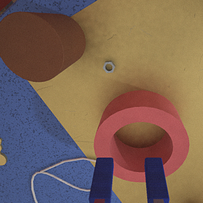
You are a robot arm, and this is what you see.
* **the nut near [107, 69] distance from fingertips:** 5.0 in
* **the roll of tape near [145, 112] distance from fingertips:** 3.0 in
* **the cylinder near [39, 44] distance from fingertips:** 4.5 in
